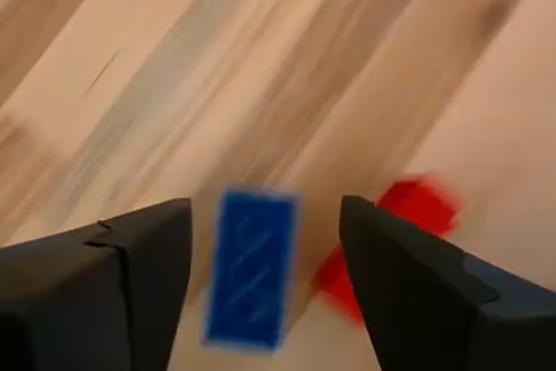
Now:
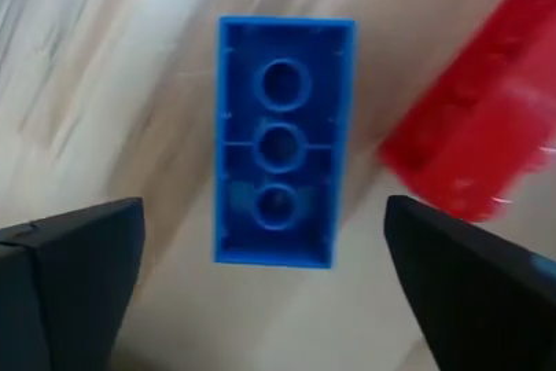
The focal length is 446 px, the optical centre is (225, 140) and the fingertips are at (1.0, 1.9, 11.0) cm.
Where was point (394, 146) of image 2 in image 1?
[322, 275]
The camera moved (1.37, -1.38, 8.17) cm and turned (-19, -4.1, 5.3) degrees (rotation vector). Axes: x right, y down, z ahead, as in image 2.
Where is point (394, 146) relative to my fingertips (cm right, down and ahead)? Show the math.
Match in image 1: (322, 275)
Lens distortion: small
Corrected for the turn = (322, 275) rotated by (19, 4.1, -5.3) degrees = (357, 114)
Shift in x = 357 - 394 = -37 px
Pixels from centre = 357 - 225 = 132 px
Depth = (focal length × move right - pixels from centre × move ahead) / shift = (446 × 1.37 - 132 × 8.17) / (-37) = (611.02 - 1078.44) / (-37) = -467.42 / (-37) = 12.6 cm
Right of the camera = (x - centre x) × depth / focal length = (394 - 225) × 12.6 / 446 = 4.8 cm
Down from the camera = (y - centre y) × depth / focal length = (146 - 140) × 12.6 / 446 = 0.2 cm
Offset = (right, down, depth) - fingertips = (4.8, 0.2, 12.6) - (1.0, 1.9, 11.0) = (3.8, -1.7, 1.6) cm
Would closing now pinch that exact spot? no
